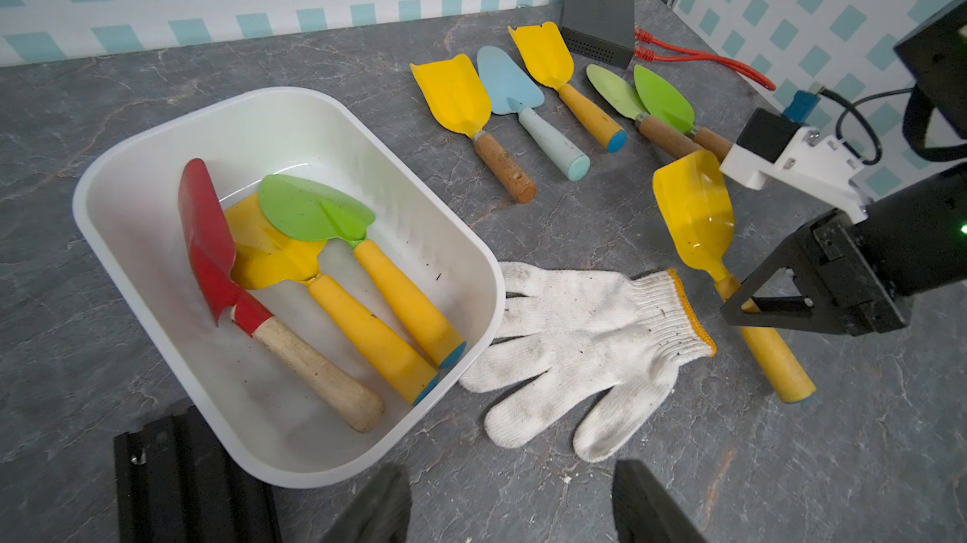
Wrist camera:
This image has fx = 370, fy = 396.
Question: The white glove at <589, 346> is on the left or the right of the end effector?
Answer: Right, no doubt.

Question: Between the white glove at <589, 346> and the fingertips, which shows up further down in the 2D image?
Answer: In the 2D image, the fingertips appear further down.

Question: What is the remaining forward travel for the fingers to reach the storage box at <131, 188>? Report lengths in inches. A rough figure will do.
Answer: 7 in in the pointing direction.

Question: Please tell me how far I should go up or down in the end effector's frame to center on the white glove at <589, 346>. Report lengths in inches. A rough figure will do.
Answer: Shift 3 in down.

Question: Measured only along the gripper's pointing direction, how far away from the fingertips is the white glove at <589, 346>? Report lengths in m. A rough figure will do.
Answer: Close to 0.17 m.

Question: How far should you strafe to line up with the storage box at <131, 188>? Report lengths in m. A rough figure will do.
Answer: My estimate is 0.24 m to the left.

